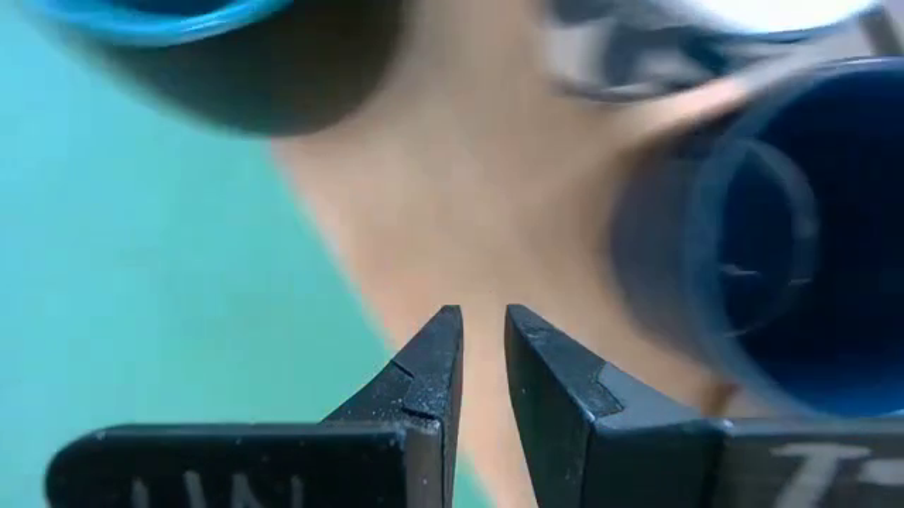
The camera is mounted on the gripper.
Input: how far left or right do the fingers have to go to be in line with the navy mug @ (791, 254)
Output: Right 0.152m
Input: How far in front of the tool tip does the navy mug @ (791, 254) sit along the approach axis, ignoring sideways offset?
Output: 0.108m
